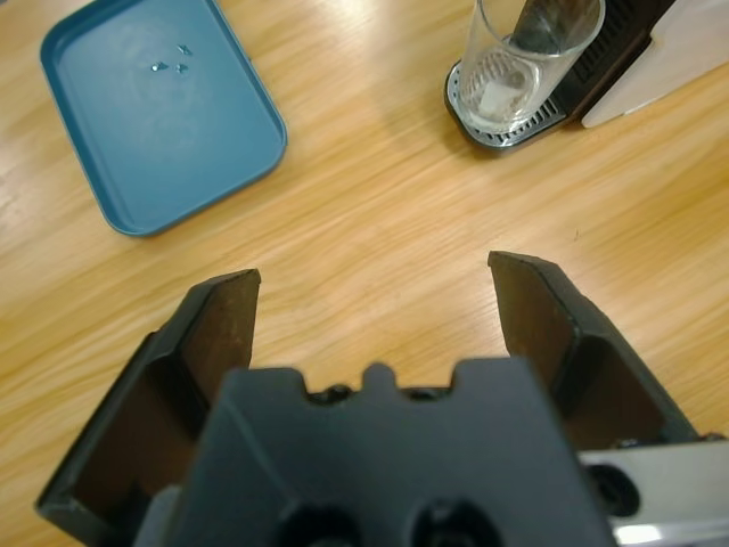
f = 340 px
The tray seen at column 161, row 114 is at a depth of 11.8 in.
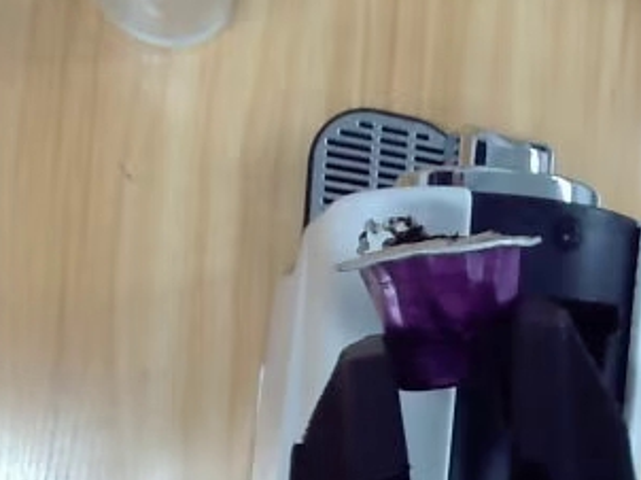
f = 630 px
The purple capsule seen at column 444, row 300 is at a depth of 4.3 in.
